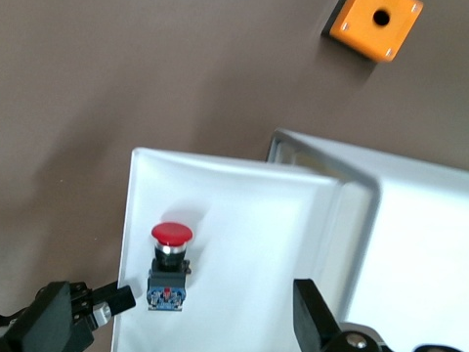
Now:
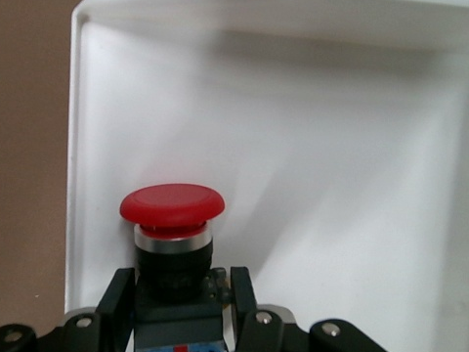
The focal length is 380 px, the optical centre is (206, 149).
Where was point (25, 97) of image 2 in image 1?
[107, 126]
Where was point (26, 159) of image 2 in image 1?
[102, 161]
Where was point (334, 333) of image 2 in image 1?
on the gripper
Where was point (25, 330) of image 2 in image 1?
on the gripper
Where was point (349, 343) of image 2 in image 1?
on the gripper
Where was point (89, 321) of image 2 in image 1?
on the gripper
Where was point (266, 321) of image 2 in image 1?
on the gripper
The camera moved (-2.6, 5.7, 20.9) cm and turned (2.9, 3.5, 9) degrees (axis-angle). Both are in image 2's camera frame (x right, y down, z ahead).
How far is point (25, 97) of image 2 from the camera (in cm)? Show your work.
In image 1: (107, 126)
Lens distortion: small
Corrected for the turn = (107, 126) rotated by (-2.9, -3.5, -9) degrees = (81, 163)
Parallax in y = 163 − 97 = 66 px
Pixels from centre = 163 − 149 = 14 px
Depth = (focal length × move down − pixels from centre × move ahead) ÷ parallax = (380 × 5.7 − 14 × 20.9) ÷ 66 = (2166 − 292.6) ÷ 66 = 1873.4 ÷ 66 = 28.4 cm
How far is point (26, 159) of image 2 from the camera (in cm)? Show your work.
In image 1: (102, 161)
Lens distortion: small
Corrected for the turn = (102, 161) rotated by (-2.9, -3.5, -9) degrees = (81, 199)
Parallax in x = 81 − 26 = 55 px
Pixels from centre = 81 − 206 = -125 px
Depth = (focal length × move right − pixels from centre × move ahead) ÷ parallax = (380 × (-2.6) − (-125) × 20.9) ÷ 55 = (-988 − (-2612.5)) ÷ 55 = 1624.5 ÷ 55 = 29.5 cm
